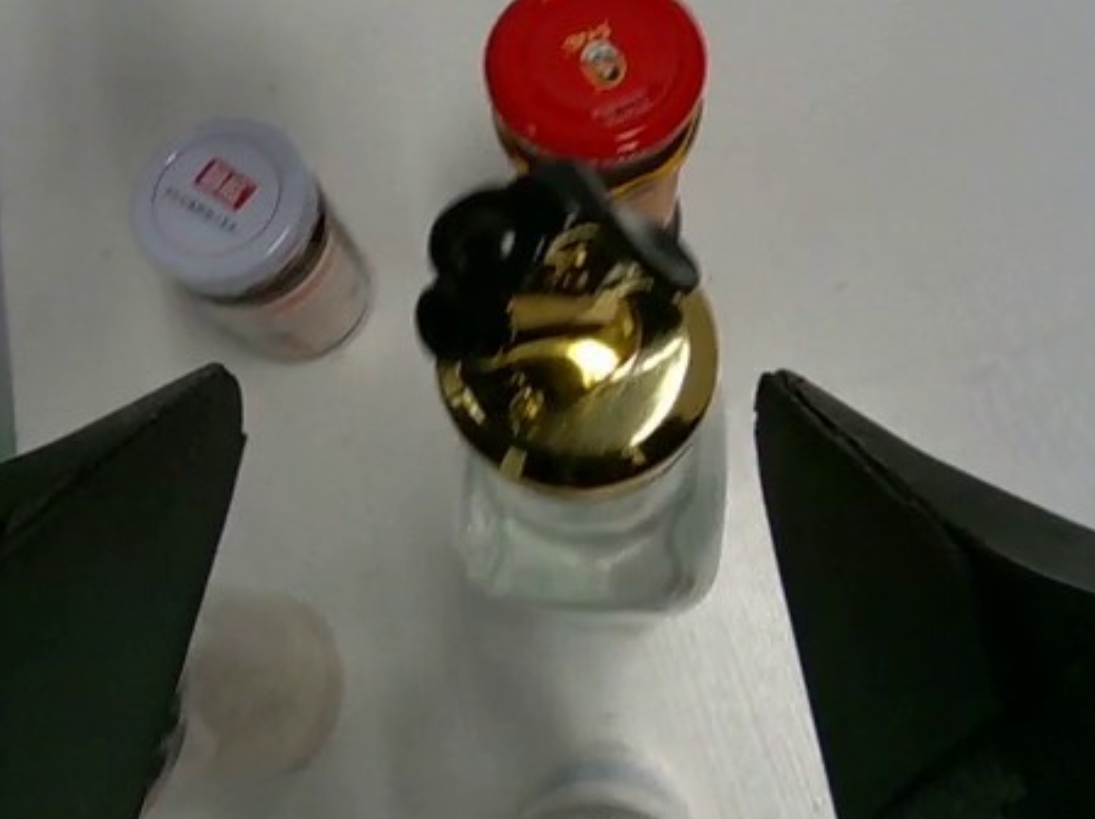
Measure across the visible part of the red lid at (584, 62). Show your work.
Real size ≈ 6.5 cm
Edges: (490, 34), (701, 97)
Size in the image = √((701 - 490)² + (97 - 34)²) = 220 px
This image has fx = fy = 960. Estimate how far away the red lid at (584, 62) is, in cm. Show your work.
Depth = focal length · real size / size in the image = 960 · 6.5 / 220 = 28.4 cm
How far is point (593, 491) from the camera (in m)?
0.12
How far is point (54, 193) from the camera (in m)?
0.43
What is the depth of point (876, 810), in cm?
9.8
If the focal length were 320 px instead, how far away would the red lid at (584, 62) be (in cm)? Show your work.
Depth = focal length · real size / size in the image = 320 · 6.5 / 220 = 9.5 cm
